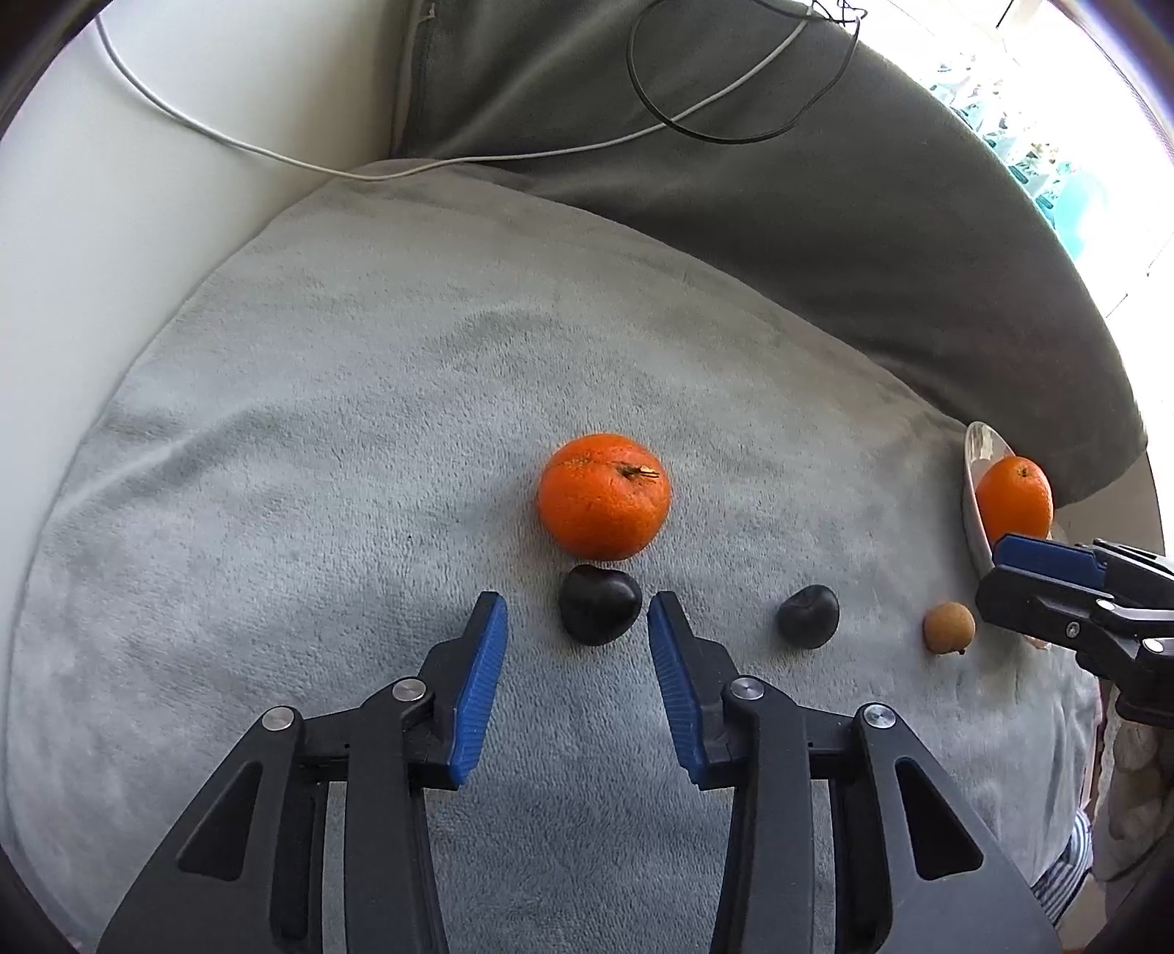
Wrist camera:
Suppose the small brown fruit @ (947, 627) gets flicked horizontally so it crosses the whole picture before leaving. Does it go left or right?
left
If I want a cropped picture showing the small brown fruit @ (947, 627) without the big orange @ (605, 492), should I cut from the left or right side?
left
